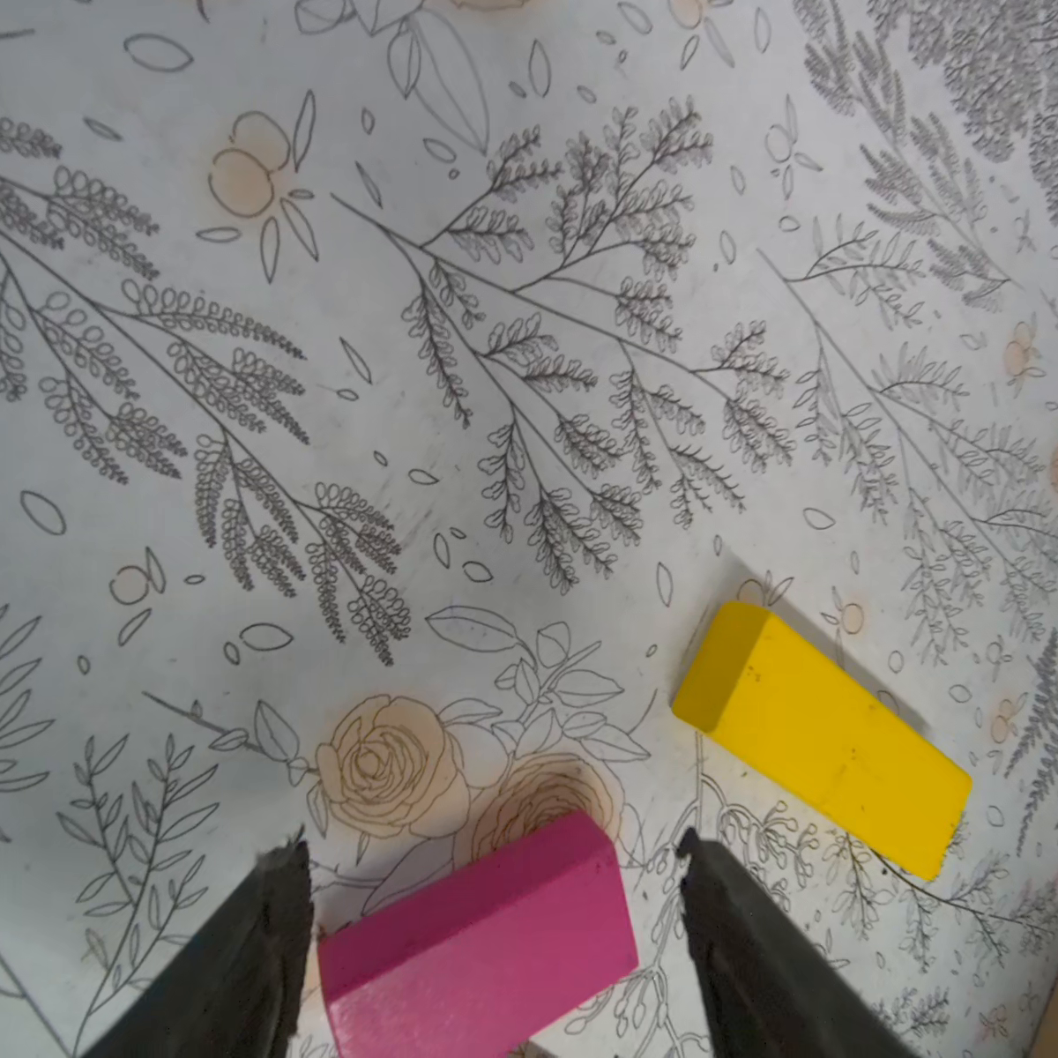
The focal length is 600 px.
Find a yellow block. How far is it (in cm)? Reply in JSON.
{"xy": [766, 696], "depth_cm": 13.3}
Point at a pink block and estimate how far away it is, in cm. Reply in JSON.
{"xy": [449, 975], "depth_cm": 11.0}
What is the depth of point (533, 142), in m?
0.121
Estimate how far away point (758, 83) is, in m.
0.141
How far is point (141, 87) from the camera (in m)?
0.096
